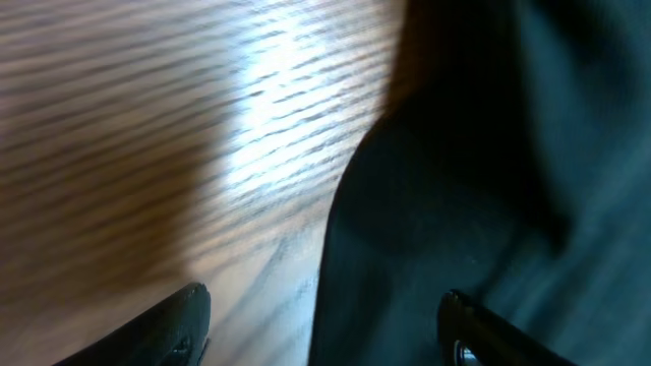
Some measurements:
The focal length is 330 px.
With the gripper as reference, the dark fabric near x=491, y=206 sits to the right.
In the gripper's forward direction, the gap from the tips to the dark fabric near x=491, y=206 measures 5.2 centimeters.
